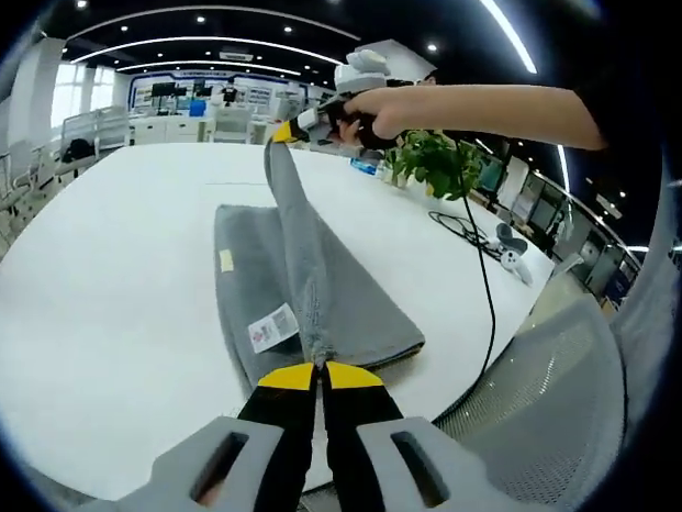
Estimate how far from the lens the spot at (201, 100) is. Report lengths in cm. 232.3 cm
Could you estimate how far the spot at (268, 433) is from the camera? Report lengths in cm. 5.0 cm
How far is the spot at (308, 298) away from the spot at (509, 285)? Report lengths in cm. 59.6 cm
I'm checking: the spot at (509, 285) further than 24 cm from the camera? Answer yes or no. Yes
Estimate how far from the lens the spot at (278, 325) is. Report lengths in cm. 21.4 cm
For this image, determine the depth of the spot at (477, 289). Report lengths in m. 0.422 m
